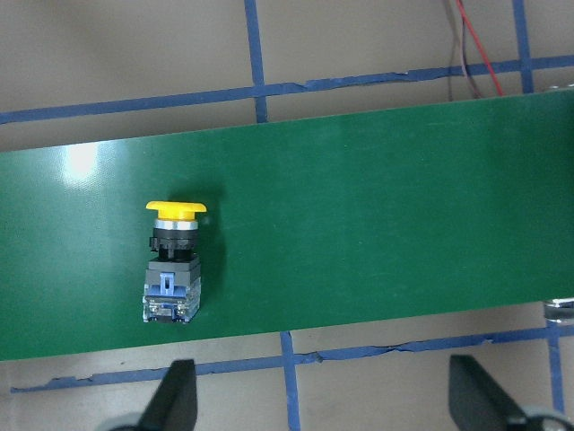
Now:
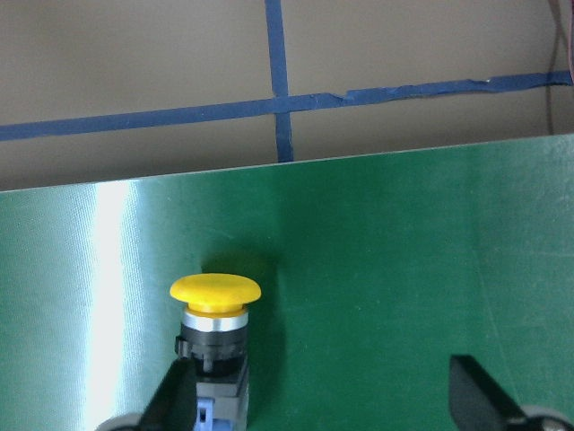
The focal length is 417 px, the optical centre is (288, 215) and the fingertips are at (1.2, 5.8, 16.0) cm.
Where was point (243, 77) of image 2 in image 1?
[231, 71]
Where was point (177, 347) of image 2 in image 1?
[150, 243]
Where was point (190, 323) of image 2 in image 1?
[159, 225]
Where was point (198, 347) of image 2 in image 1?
[164, 240]
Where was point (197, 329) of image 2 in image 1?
[163, 228]
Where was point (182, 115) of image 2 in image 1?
[186, 99]
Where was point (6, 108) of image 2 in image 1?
[54, 94]
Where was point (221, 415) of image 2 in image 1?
[179, 283]
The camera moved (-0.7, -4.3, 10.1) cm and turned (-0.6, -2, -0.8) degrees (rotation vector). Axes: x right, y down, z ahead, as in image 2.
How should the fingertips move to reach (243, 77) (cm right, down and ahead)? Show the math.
In image 1: (231, 71)
Lens distortion: small
Without the rotation = (231, 71) rotated by (0.6, 2, 0.8) degrees = (248, 66)
Disparity in y = 66 − 77 = -11 px
Pixels from centre = 66 − 215 = -149 px
Depth = (focal length × move down − pixels from centre × move ahead) ÷ disparity = (417 × (-4.3) − (-149) × 10.1) ÷ (-11) = (-1793.1 − (-1504.9)) ÷ (-11) = -288.2 ÷ (-11) = 26.2 cm
Right of the camera = (x − centre x) × depth ÷ focal length = (243 − 288) × 26.2 ÷ 417 = -2.8 cm
Down from the camera = (y − centre y) × depth ÷ focal length = (77 − 215) × 26.2 ÷ 417 = -8.7 cm
From the fingertips = (right, down, depth) − fingertips = (-2.8, -8.7, 26.2) − (1.2, 5.8, 16.0) = (-4.0, -14.5, 10.2) cm
Is that point where the fingertips would close? no
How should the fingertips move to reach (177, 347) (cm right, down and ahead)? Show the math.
In image 1: (150, 243)
Lens distortion: small
Without the rotation = (150, 243) rotated by (0.6, 2, 0.8) degrees = (166, 237)
Disparity in y = 237 − 347 = -110 px
Pixels from centre = 237 − 215 = 22 px
Depth = (focal length × move down − pixels from centre × move ahead) ÷ disparity = (417 × (-4.3) − 22 × 10.1) ÷ (-110) = (-1793.1 − 222.2) ÷ (-110) = -2015.3 ÷ (-110) = 18.3 cm
Right of the camera = (x − centre x) × depth ÷ focal length = (177 − 288) × 18.3 ÷ 417 = -4.9 cm
Down from the camera = (y − centre y) × depth ÷ focal length = (347 − 215) × 18.3 ÷ 417 = 5.8 cm
From the fingertips = (right, down, depth) − fingertips = (-4.9, 5.8, 18.3) − (1.2, 5.8, 16.0) = (-6.1, 0.0, 2.3) cm
Is that point where the fingertips would close? no
